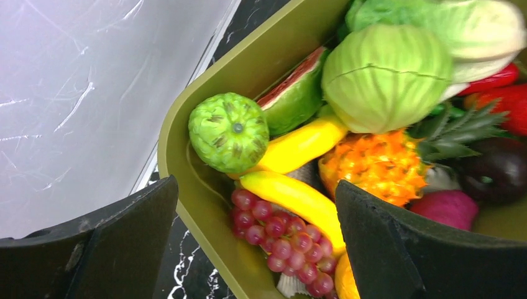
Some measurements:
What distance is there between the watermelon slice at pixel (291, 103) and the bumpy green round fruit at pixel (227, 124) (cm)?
~8.2 cm
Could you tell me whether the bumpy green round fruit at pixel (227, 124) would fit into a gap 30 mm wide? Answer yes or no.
no
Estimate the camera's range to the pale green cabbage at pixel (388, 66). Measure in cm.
~18.8 cm
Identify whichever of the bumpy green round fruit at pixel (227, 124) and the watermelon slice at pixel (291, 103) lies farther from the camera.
the watermelon slice
